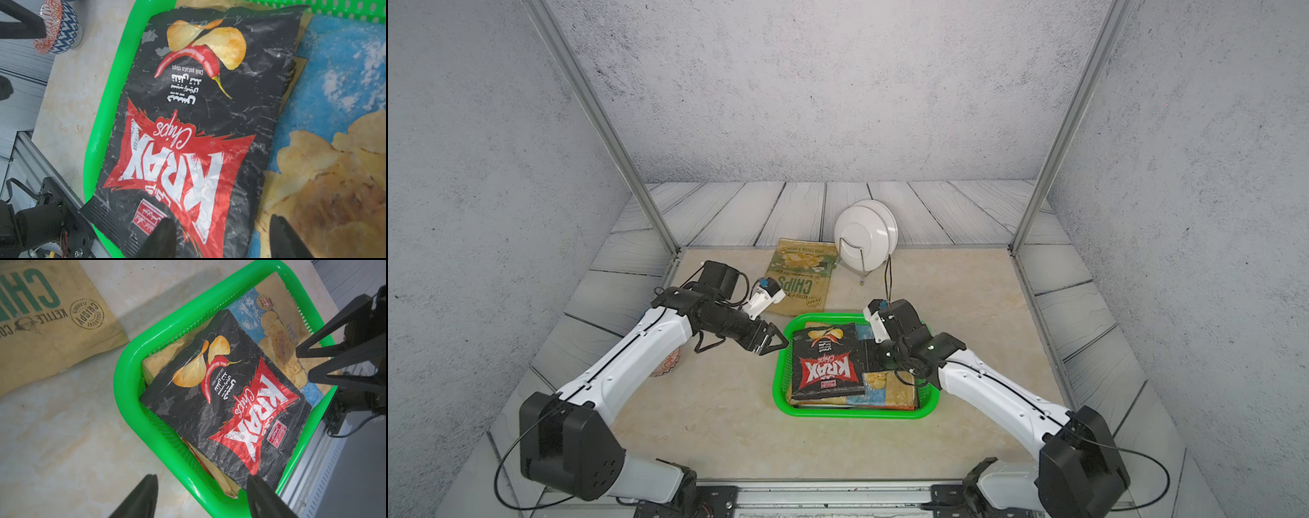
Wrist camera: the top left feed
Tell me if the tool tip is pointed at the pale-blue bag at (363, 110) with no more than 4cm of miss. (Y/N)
N
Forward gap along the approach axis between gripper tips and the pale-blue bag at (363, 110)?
approximately 1.3in
